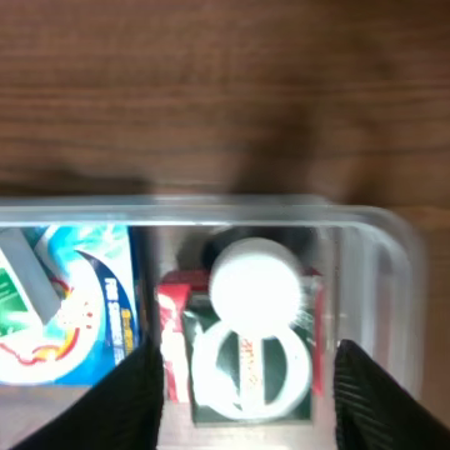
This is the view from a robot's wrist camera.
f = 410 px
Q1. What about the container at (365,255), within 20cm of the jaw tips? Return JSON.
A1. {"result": true}

